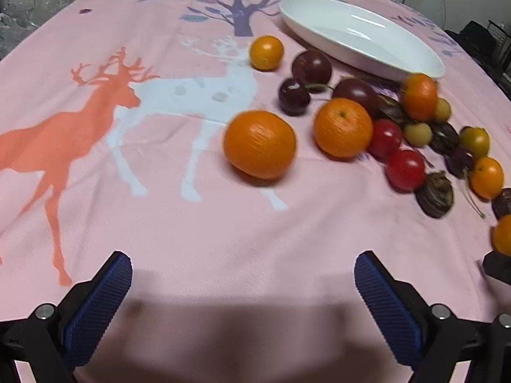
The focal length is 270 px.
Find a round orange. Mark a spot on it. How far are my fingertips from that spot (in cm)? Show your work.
Where the fingertips would meet: pixel (242, 249), depth ≈ 13.1 cm
Round orange: pixel (259, 142), depth ≈ 14.8 cm
Ahead = object depth − fingertip depth = 14.8 − 13.1 = 1.7 cm
Right of the fingertips ≈ 1.0 cm
Down from the fingertips ≈ -5.5 cm
Distance = √(ahead² + right² + down²) = √(1.7² + 1.0² + (-5.5)²) = 5.8 cm
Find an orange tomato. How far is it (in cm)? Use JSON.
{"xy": [419, 94], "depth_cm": 18.7}
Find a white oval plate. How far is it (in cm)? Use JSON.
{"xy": [346, 32], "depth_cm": 36.5}
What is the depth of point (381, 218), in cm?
16.1
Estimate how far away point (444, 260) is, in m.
0.14
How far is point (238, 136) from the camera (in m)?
0.15
